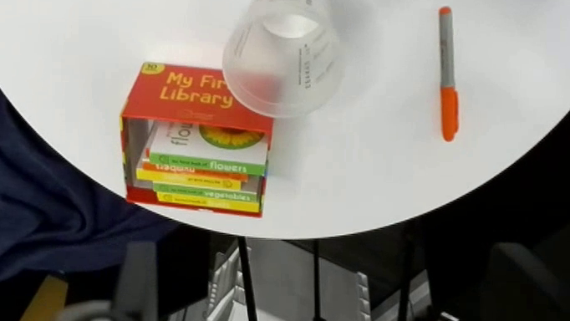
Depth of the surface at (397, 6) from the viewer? 56.0 centimeters
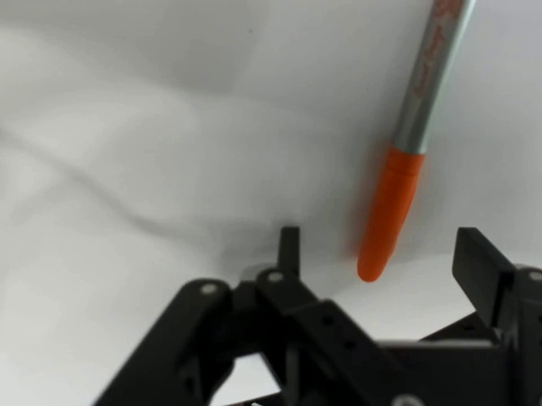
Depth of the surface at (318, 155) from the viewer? 14.8 centimeters
